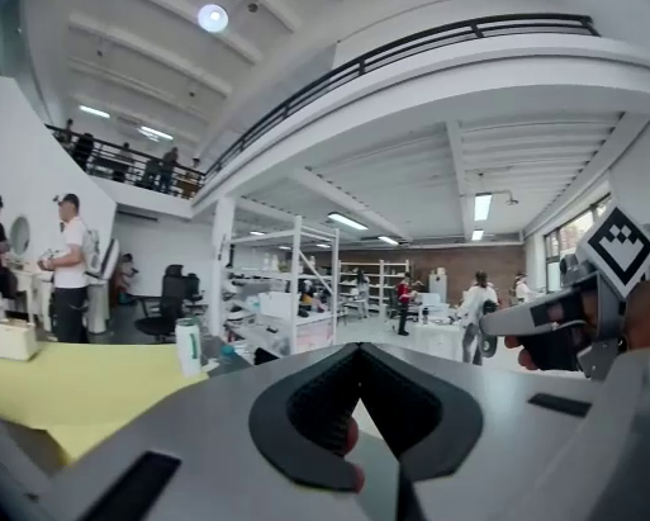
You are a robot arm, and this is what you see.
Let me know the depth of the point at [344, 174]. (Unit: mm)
Maybe 2590 mm.
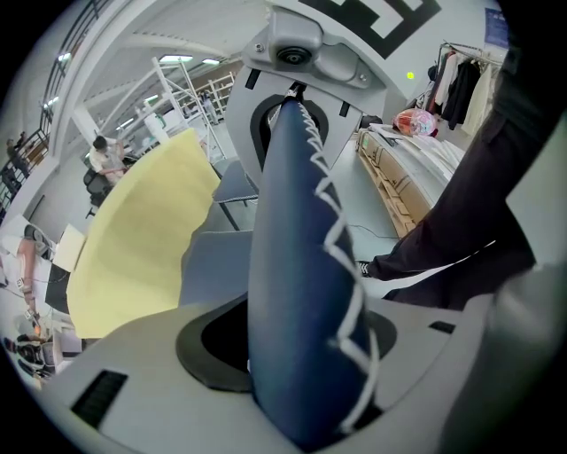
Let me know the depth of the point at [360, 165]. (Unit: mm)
Maybe 1277 mm.
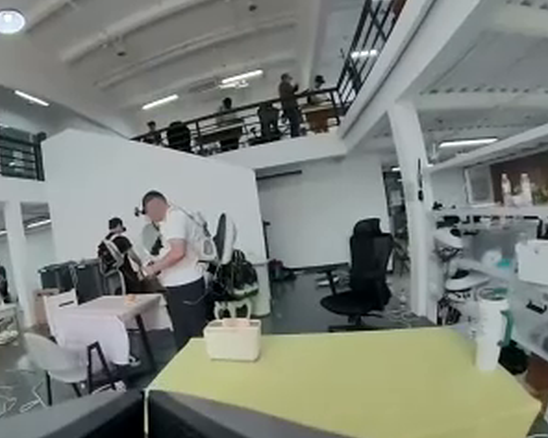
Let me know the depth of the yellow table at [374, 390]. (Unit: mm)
Maybe 796 mm.
